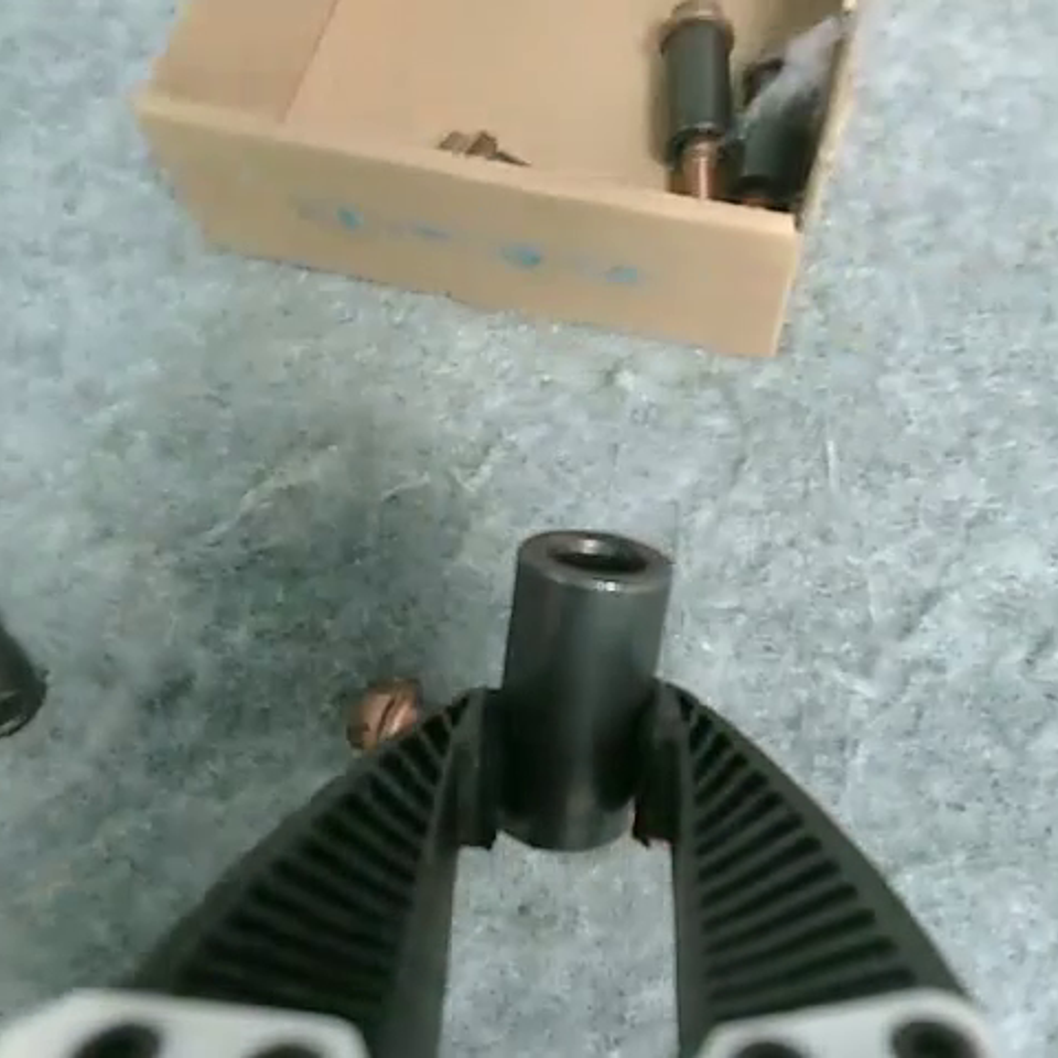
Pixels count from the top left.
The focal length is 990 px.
Prompt: Between the counter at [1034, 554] and the upright black sleeve, which is at greater depth? Reply in plain English.
Response: In terms of distance to the camera, between the counter and the upright black sleeve the larger belongs to the counter.

Prompt: What's the upright black sleeve's width? Reply in plain English.
Response: The true width of the upright black sleeve is 1.9 centimeters.

